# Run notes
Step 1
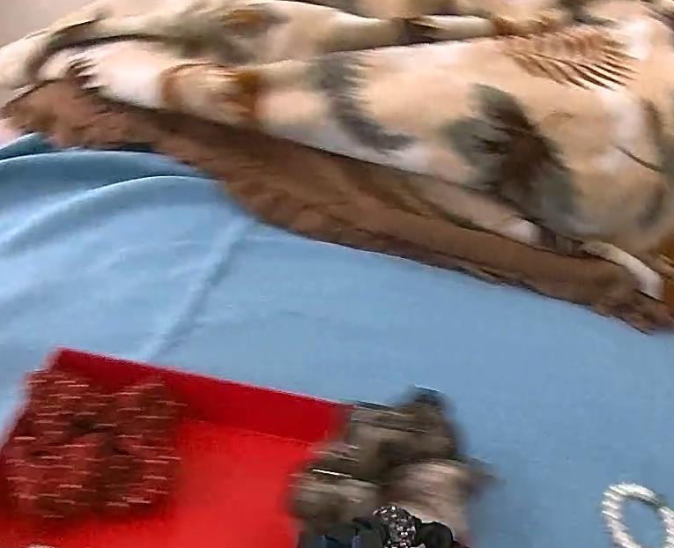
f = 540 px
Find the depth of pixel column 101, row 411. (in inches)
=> ~9.9 inches
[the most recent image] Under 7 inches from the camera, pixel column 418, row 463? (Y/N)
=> N
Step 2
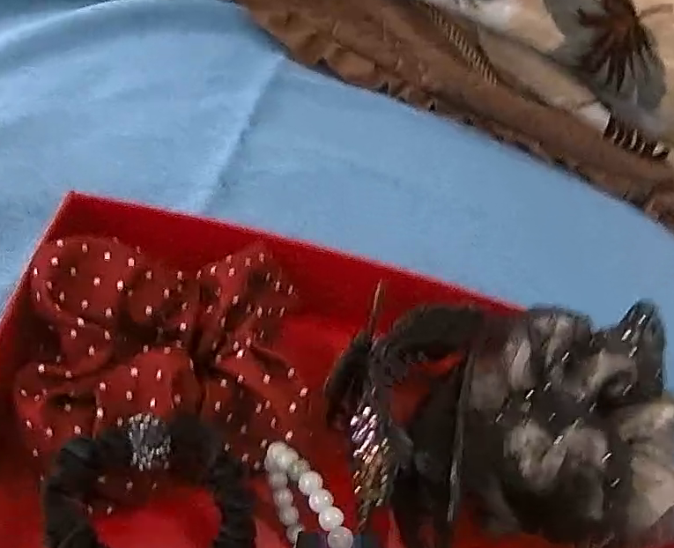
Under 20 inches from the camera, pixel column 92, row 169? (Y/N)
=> Y
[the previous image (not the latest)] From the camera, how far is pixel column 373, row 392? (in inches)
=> ~14.2 inches
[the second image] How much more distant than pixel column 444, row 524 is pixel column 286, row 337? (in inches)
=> ~2.6 inches
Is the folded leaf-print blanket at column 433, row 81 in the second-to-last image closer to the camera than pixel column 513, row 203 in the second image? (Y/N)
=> N
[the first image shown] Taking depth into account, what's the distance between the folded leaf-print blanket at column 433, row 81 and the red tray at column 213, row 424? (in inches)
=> ~14.8 inches
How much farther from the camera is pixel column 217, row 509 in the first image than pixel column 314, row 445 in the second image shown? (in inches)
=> 3.8 inches
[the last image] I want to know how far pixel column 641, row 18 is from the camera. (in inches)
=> ~14.5 inches
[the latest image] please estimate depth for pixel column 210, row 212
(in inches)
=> ~9.6 inches
